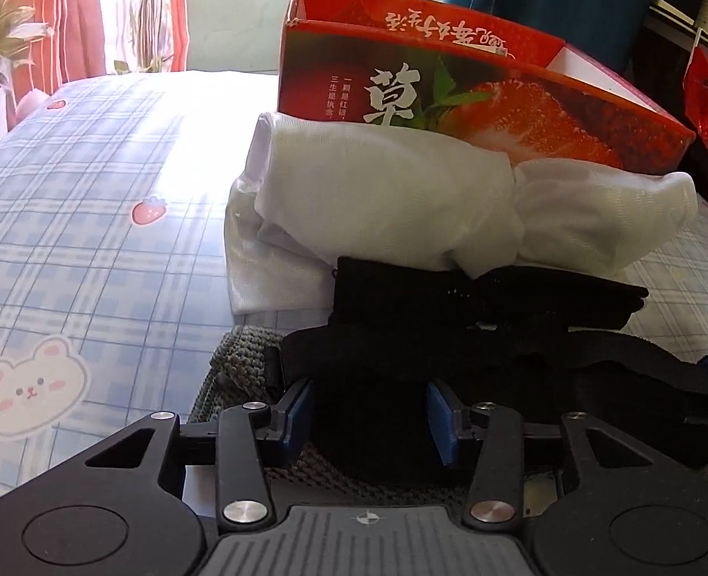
1. I need to know which is nearer the camera, the spot at pixel 260,292 or the spot at pixel 171,69.
the spot at pixel 260,292
2. How far is the spot at pixel 694,54 located from the spot at pixel 260,292? No need to be exact.
0.57 metres
3. Compute the depth of the spot at pixel 479,210 in camera coordinates. No need to be exact.
0.19 metres
4. The spot at pixel 479,210 from the spot at pixel 606,4, distance? No need to be exact.
0.52 metres
5. Please estimate how far the spot at pixel 171,69 lies from the spot at pixel 87,359. No need to be exact.
0.87 metres
